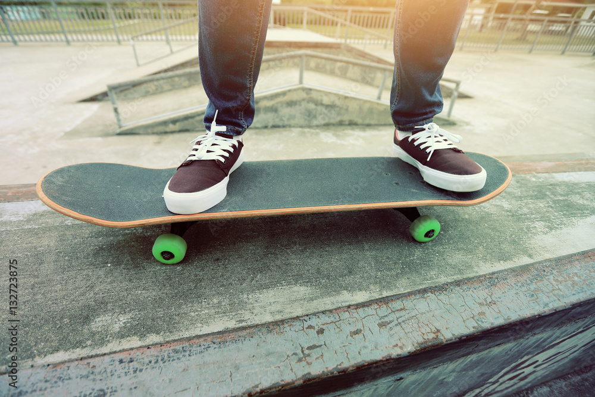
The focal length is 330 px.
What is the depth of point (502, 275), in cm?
54.0
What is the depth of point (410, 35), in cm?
56.6
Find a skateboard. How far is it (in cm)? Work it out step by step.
Position in the image: (257, 195)
Endpoints: (43, 199), (507, 184)
Apparent size = √((507 - 43)² + (199 - 184)²) = 464 px
Physical size ≈ 80.2 cm
Distance from the camera = focal length × physical size / apparent size = 330 × 80.2 / 464 = 57.0 cm
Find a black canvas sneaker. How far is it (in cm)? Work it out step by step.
Position in the image: (204, 172)
Endpoints: (175, 213), (231, 136)
Apparent size = √((231 - 175)² + (213 - 136)²) = 95 px
Physical size ≈ 15.6 cm
Distance from the camera = focal length × physical size / apparent size = 330 × 15.6 / 95 = 54.2 cm
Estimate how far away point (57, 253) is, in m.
0.532
